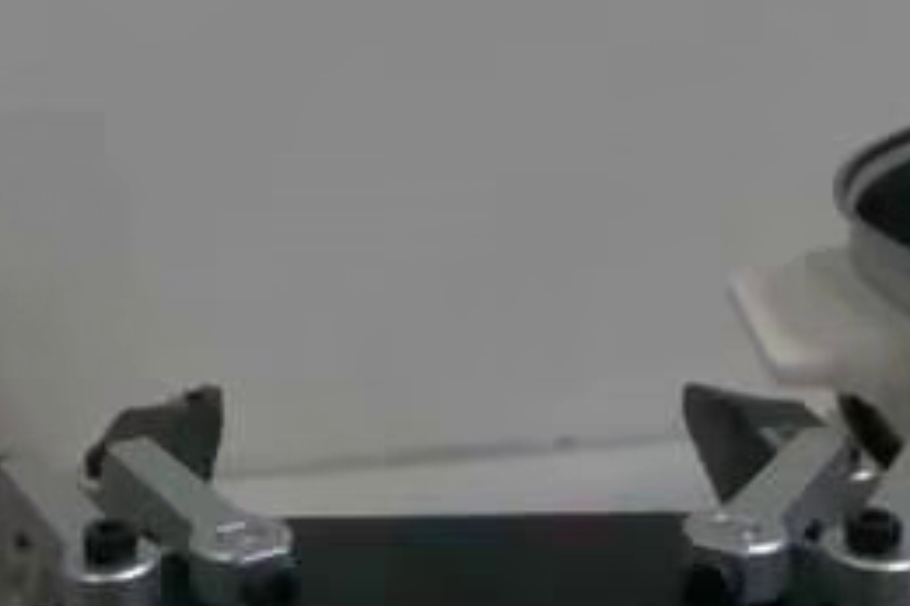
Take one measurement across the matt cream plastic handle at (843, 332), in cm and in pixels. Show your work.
True size ≈ 4.3 cm
Edge pixels: (761, 358), (905, 314)
Size in pixels = √((905 - 761)² + (358 - 314)²) = 151 px
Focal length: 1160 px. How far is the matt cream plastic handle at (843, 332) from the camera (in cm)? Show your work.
Distance = focal length × true size / size in pixels = 1160 × 4.3 / 151 = 33.0 cm
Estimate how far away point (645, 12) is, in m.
0.659
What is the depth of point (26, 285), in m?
0.719
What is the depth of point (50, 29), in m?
0.687
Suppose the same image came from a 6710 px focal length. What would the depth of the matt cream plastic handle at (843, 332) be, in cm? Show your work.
Distance = focal length × true size / size in pixels = 6710 × 4.3 / 151 = 191.1 cm
